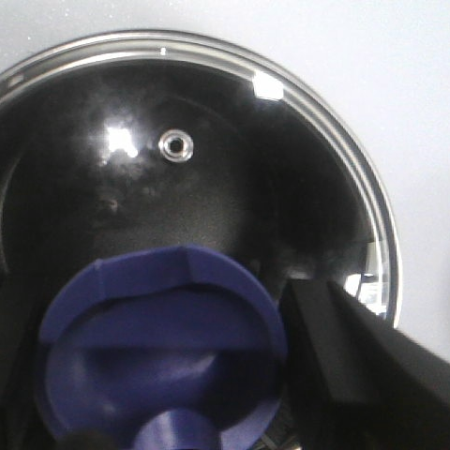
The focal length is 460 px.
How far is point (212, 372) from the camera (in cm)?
9.8
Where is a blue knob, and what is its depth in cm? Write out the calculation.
Pixel: (163, 322)
Edges: (37, 348), (287, 348)
Size in the image = 287 − 37 = 250 px
True size ≈ 5.2 cm
Depth = focal length × true size ÷ size in the image = 460 × 5.2 ÷ 250 = 9.6 cm
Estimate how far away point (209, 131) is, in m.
0.239
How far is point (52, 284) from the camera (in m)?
0.104
